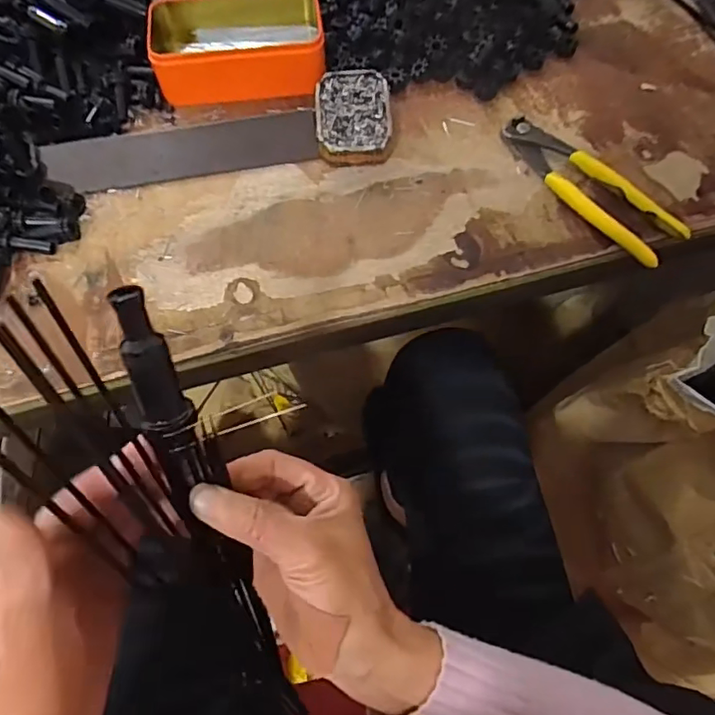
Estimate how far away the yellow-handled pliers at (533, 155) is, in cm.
44.8
